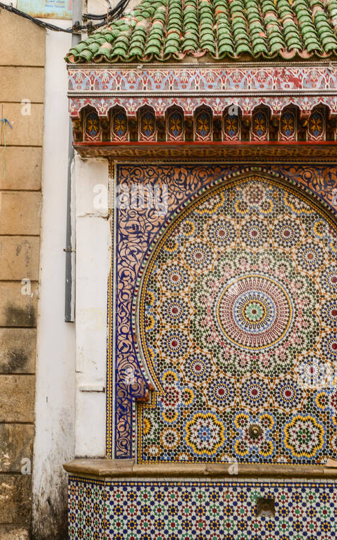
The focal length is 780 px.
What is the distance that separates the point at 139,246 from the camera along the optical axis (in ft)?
21.8

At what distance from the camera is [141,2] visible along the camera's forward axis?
286 inches

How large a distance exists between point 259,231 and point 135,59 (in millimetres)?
1795

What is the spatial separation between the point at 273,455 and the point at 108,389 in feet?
4.79

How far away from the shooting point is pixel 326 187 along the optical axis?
6679 mm

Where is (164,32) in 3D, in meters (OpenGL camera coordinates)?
(-0.03, 2.01, -6.53)

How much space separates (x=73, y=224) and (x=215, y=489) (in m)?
2.55

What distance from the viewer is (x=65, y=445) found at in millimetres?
6958

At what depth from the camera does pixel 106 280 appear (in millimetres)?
6628

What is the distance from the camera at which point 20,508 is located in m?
6.90

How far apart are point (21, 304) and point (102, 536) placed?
2110 millimetres

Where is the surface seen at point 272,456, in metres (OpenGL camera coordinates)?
(0.85, -1.53, -6.56)

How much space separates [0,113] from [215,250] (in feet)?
7.86

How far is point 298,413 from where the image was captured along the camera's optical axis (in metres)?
6.60

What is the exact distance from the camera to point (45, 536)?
689cm

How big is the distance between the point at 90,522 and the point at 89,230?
237 cm

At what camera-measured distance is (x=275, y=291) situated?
669 centimetres

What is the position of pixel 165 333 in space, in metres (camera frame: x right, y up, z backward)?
(-0.03, -0.54, -6.66)
